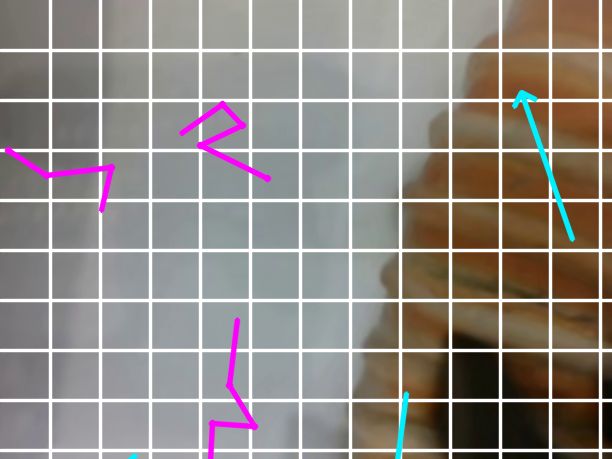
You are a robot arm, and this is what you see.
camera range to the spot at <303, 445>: 15.7 centimeters
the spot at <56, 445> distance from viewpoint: 16.8 centimeters
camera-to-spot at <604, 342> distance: 10.4 centimeters
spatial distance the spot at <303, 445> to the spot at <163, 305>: 5.4 centimeters
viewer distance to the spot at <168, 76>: 16.3 centimeters
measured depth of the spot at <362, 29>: 15.4 centimeters
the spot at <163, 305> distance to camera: 16.3 centimeters
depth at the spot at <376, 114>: 15.4 centimeters
